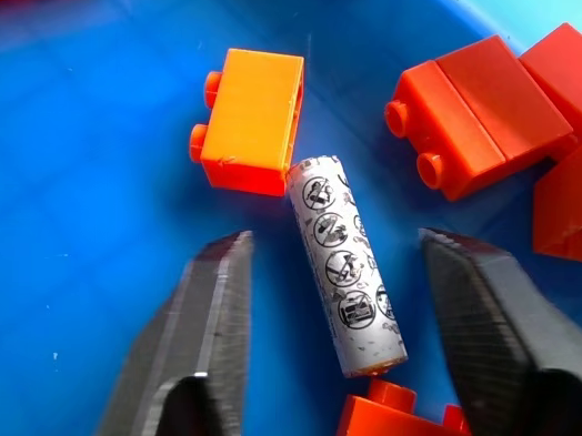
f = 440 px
Tell me: the orange brick seen at (x=254, y=119) or the spot at (x=258, y=14), which is nearer the camera?
A: the orange brick seen at (x=254, y=119)
B: the spot at (x=258, y=14)
A
what is distance of the batteries seen at (x=345, y=270) to the camera
A: 47 mm
B: 180 mm
C: 92 mm
C
Depth to the spot at (x=242, y=253), please.
A: 89 mm
B: 341 mm
C: 174 mm
D: 670 mm
A
Tell me how far into the scene the spot at (x=348, y=399) sits, measured from the camera.
A: 86 mm
B: 165 mm
C: 317 mm
D: 45 mm
A
How far off is the spot at (x=523, y=17) from the orange brick seen at (x=254, y=119)?
A: 56 mm
B: 34 mm
C: 92 mm
C
How far away does the spot at (x=401, y=412) sit from the point where this was shot?
A: 310 mm
B: 159 mm
C: 42 mm
D: 82 mm
D
